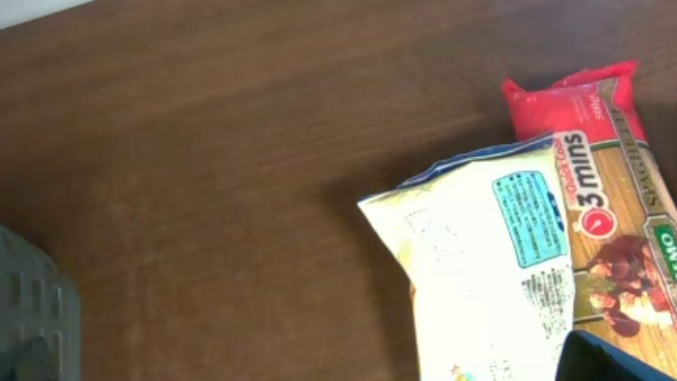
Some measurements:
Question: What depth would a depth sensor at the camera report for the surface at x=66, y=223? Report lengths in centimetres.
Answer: About 41 centimeters.

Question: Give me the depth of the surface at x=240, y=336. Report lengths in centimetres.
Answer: About 36 centimeters.

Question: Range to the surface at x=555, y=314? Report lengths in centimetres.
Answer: About 31 centimeters.

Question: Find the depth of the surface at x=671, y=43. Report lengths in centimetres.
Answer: About 41 centimeters.

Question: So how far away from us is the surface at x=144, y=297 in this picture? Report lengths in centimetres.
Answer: About 38 centimeters.

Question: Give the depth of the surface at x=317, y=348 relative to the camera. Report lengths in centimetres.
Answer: About 35 centimeters.

